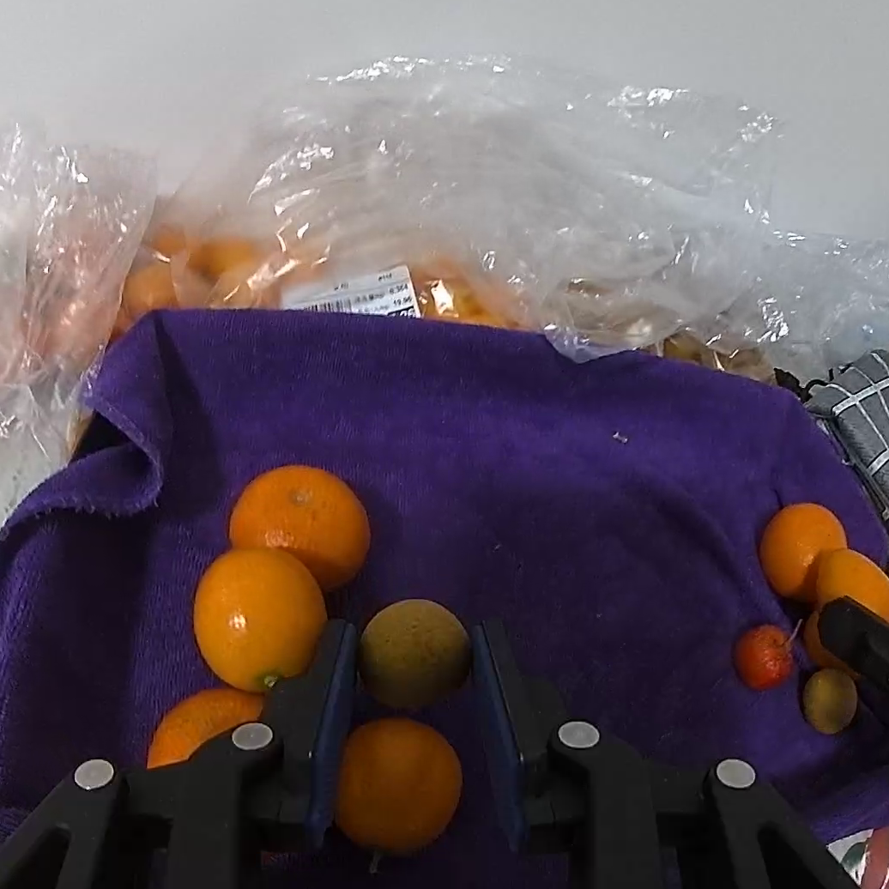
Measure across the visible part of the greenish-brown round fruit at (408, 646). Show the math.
Actual size: about 2.4 cm
Endpoints: (386, 608), (439, 698)
Size in pixels = sqrt((439 - 386)^2 + (698 - 608)^2) = 104 px
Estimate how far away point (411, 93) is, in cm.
19.7
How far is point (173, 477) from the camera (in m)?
0.17
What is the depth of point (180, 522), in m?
0.16
